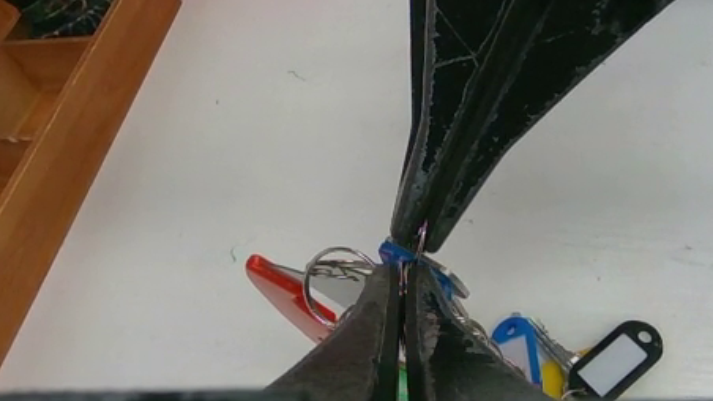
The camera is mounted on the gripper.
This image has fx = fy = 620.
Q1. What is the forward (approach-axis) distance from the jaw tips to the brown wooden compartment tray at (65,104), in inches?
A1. 8.3 inches.

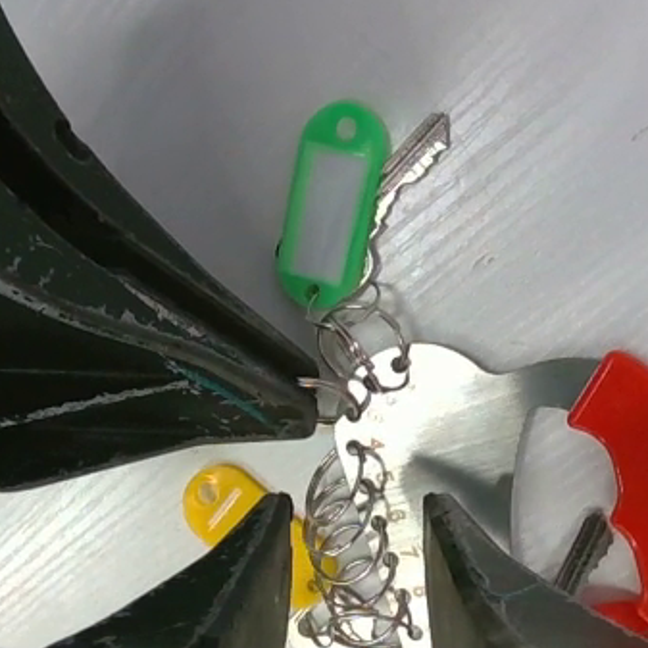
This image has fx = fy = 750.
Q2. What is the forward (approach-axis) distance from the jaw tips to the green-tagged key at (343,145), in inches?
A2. 3.2 inches.

